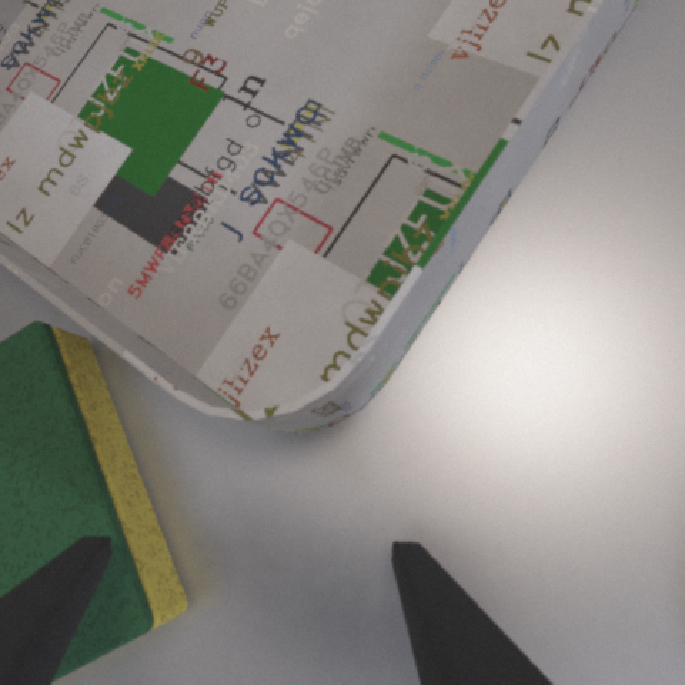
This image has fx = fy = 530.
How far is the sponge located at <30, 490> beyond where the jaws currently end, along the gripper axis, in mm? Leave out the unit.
24
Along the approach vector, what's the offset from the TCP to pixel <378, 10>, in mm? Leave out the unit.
93
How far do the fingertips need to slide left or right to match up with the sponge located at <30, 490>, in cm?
left: 6.6
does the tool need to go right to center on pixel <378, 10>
yes
